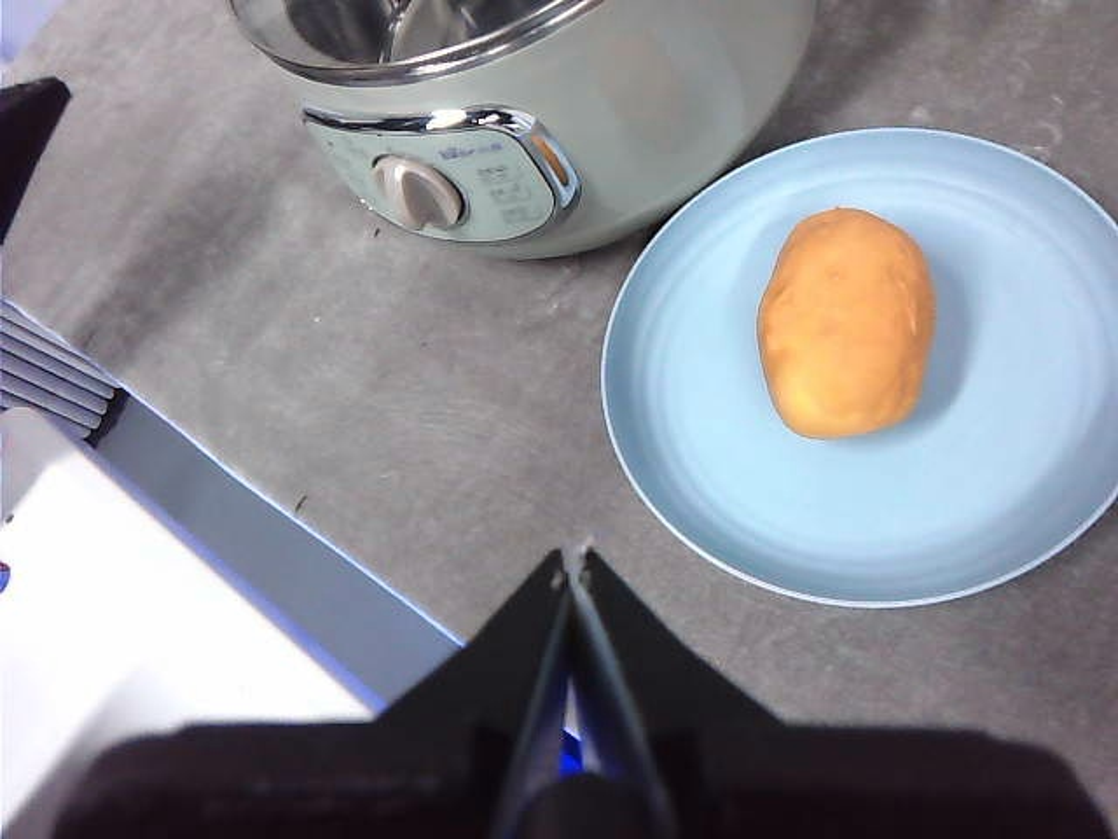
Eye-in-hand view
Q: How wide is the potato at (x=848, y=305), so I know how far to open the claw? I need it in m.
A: 0.059 m
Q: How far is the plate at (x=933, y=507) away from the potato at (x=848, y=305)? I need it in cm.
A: 8.3 cm
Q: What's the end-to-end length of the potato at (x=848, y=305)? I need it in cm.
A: 8.7 cm
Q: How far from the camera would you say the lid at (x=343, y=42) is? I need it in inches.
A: 15.5 in
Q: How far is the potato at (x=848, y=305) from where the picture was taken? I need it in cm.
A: 27.2 cm
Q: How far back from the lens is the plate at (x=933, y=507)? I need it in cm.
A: 29.1 cm
